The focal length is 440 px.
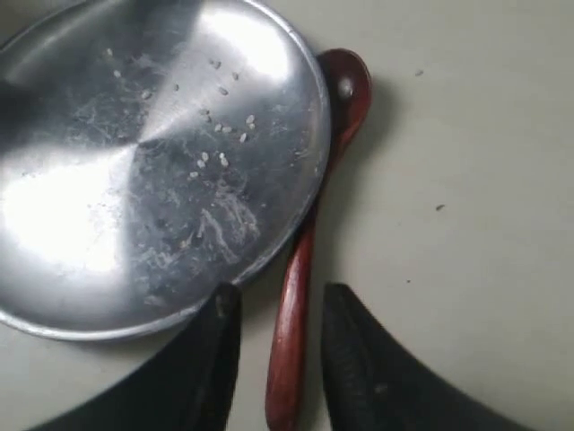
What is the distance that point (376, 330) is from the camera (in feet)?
0.298

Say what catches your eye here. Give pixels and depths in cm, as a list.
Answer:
- spoon (300, 260): 18.6 cm
- plate (91, 225): 21.0 cm

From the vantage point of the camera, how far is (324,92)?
8.55 inches

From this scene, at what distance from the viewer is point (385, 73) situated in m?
0.237

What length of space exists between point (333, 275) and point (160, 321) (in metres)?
0.075

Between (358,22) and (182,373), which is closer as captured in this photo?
(182,373)

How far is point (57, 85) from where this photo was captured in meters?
0.248

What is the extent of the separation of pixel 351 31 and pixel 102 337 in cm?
19.9

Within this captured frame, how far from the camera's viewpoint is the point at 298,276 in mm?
183

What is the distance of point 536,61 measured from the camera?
0.232 m

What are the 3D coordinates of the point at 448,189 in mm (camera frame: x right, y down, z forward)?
(76, -3, 205)

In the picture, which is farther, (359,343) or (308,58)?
(308,58)

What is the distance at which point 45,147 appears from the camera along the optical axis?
0.762 ft

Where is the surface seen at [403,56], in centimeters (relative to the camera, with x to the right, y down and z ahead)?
(6.3, -7.6, 24.0)

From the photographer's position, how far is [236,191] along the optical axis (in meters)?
0.209

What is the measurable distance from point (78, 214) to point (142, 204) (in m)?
0.031

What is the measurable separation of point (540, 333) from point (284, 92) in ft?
0.509
